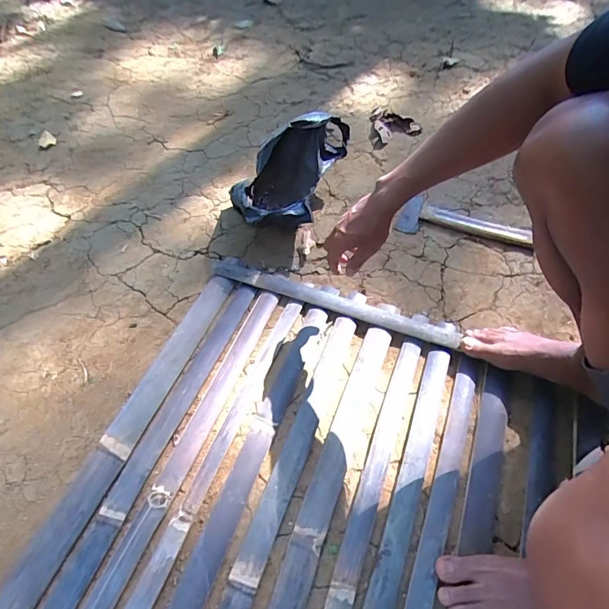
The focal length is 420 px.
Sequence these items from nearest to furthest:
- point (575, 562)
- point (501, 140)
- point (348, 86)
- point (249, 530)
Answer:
point (575, 562) < point (501, 140) < point (249, 530) < point (348, 86)

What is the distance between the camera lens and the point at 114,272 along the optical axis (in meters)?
0.836

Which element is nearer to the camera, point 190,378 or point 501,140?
point 501,140

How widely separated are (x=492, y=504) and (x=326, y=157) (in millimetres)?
697

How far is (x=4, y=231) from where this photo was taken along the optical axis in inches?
35.76

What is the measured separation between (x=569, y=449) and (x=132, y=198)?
0.973 m

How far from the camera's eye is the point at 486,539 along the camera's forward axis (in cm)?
54.1

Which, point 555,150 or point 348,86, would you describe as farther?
point 348,86

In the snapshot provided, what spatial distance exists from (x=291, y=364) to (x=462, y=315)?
0.315 m

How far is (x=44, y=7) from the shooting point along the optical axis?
1729 mm

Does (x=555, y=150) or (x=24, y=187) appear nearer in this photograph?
(x=555, y=150)

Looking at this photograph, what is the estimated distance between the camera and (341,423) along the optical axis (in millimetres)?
622

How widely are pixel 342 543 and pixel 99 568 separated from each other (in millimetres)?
307

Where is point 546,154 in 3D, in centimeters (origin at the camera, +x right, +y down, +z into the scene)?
(19.6, -12.2, 33.9)

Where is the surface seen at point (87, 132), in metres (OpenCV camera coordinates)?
(-0.588, -0.466, 1.128)

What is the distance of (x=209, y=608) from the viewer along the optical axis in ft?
1.663

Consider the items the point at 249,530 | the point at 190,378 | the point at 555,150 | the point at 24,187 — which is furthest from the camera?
the point at 24,187

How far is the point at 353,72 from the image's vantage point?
125.2 centimetres

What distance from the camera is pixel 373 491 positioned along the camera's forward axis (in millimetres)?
556

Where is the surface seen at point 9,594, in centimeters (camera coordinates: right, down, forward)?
(-35.3, 34.7, 50.0)

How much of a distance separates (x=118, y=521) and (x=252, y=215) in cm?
52.0

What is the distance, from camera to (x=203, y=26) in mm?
1457

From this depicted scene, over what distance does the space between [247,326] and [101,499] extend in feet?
1.099
